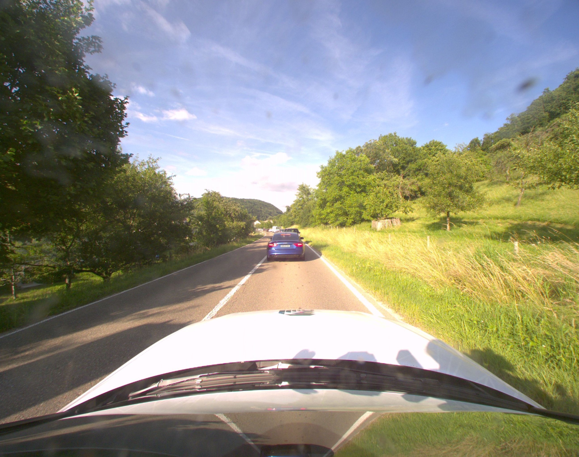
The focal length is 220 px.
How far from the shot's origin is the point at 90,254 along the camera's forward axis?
26.8 feet

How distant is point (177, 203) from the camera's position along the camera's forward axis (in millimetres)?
12057

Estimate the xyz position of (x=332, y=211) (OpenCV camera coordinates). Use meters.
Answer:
(5.22, -2.12, 29.42)

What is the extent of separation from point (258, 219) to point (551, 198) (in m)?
35.1

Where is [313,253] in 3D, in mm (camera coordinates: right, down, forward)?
(1200, 1583, 13103)

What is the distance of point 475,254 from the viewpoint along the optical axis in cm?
523

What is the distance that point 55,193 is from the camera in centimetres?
492

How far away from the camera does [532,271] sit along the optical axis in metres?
3.93

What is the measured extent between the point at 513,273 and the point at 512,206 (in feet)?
63.5

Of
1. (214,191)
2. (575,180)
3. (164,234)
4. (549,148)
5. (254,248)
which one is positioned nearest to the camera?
(575,180)

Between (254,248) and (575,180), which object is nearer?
(575,180)

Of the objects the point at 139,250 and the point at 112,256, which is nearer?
the point at 112,256

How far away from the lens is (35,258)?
28.2ft

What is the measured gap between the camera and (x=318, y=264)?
29.8 ft

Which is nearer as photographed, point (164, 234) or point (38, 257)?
point (38, 257)

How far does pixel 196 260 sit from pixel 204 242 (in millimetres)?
9666

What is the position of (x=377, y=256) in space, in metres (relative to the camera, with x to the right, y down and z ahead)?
(3.46, 1.18, 8.96)

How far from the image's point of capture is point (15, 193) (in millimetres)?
5051

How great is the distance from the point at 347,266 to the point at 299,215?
54.9 meters

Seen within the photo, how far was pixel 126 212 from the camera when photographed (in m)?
10.2

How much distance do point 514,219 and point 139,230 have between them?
22592 millimetres

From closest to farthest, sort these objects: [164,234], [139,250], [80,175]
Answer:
[80,175]
[139,250]
[164,234]

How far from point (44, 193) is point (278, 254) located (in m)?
7.22
